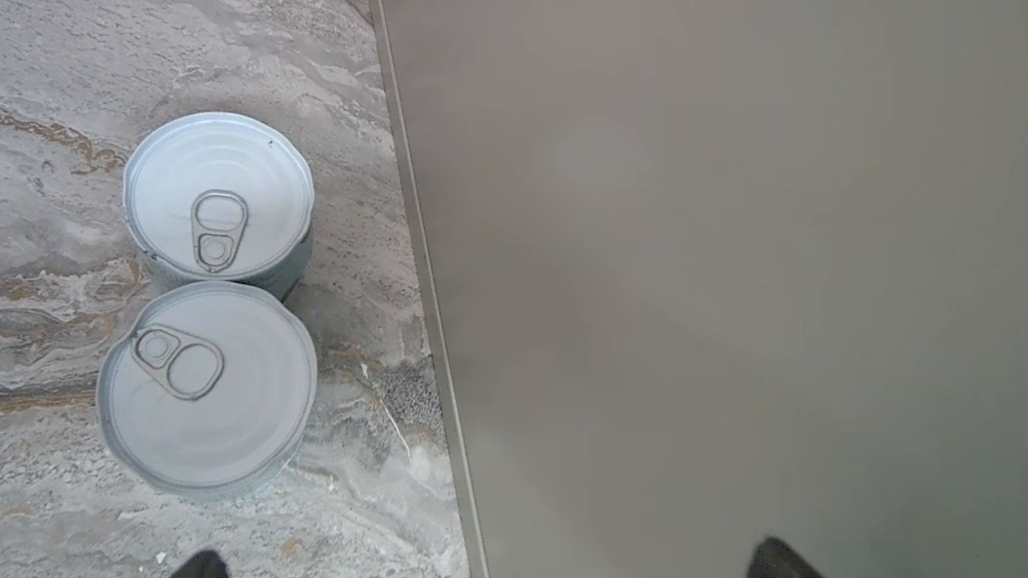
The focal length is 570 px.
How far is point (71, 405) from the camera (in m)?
0.250
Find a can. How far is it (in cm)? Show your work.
Location: (217, 179)
Opposite edges: (211, 279), (227, 112)
Span in the image = sqrt((227 - 211)^2 + (279 - 112)^2) = 168 px
Physical span ≈ 7.2 cm
Depth = focal length * physical span / span in the image = 570 * 7.2 / 168 = 24.4 cm
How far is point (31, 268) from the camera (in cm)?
26.5
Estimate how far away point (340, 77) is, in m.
0.359
